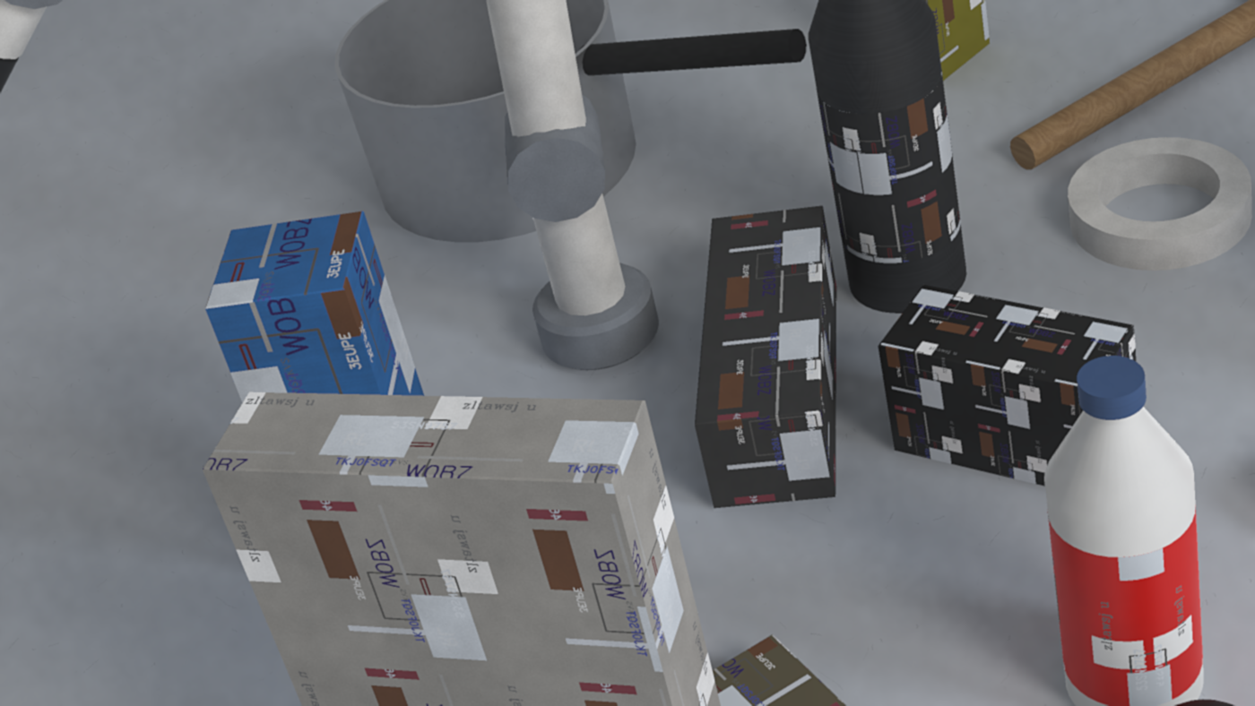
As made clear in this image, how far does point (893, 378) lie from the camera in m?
1.215

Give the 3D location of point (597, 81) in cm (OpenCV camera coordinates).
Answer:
(-2.1, -18.9, 148.7)

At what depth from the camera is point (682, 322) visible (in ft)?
4.567

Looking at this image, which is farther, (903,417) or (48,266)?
(48,266)

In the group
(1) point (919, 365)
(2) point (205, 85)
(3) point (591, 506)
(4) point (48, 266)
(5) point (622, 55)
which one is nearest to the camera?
(3) point (591, 506)

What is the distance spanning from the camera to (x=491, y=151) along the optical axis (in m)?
1.465

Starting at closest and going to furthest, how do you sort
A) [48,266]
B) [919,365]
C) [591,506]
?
[591,506] → [919,365] → [48,266]

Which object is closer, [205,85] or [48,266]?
[48,266]

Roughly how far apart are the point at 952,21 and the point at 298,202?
0.502 metres

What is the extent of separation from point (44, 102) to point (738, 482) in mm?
858

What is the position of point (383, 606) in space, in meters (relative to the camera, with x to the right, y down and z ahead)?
(-0.107, 0.112, 0.940)

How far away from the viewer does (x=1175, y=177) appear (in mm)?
1402

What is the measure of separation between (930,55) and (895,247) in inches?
5.04

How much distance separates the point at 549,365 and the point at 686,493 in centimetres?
16.8

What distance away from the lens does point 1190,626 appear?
1.028m

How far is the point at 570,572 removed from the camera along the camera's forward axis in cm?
89.3

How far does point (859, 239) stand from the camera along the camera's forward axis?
4.370ft

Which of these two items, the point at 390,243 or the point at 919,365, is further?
the point at 390,243

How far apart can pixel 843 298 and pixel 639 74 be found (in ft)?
1.163

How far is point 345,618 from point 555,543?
12.4cm

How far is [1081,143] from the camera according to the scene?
1463 millimetres

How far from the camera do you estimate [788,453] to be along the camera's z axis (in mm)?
1213

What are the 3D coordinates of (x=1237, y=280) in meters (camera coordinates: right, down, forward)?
(0.375, -0.044, 1.314)
